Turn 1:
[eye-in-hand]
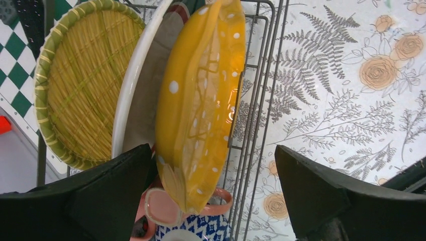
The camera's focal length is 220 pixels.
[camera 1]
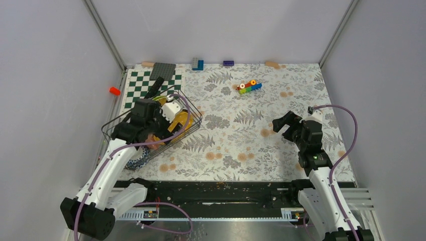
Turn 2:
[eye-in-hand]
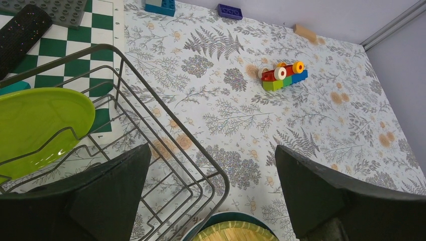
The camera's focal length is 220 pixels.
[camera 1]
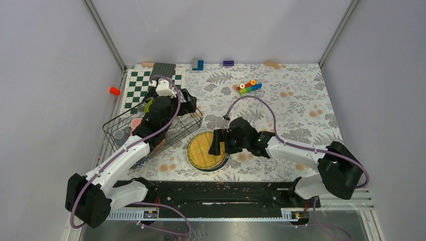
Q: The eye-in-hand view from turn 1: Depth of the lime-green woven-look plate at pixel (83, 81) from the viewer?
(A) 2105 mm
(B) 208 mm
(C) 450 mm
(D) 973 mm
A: B
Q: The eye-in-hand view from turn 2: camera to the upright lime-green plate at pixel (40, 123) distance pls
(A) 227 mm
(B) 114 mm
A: A
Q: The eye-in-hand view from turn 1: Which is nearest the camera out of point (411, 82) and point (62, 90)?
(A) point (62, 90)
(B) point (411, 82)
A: A
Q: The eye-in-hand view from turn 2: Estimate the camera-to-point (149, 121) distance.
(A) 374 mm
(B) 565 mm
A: A
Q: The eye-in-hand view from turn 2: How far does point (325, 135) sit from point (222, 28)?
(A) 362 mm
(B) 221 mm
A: A
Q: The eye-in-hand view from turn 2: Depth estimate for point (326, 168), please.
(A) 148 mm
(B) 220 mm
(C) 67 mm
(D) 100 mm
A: D
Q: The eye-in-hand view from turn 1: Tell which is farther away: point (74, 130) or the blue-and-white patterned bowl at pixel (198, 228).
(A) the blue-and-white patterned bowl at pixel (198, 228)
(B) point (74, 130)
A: A
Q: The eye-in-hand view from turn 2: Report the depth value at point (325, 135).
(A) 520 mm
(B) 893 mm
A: A
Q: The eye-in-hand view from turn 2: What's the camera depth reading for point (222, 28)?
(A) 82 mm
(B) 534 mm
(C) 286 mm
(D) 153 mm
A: B
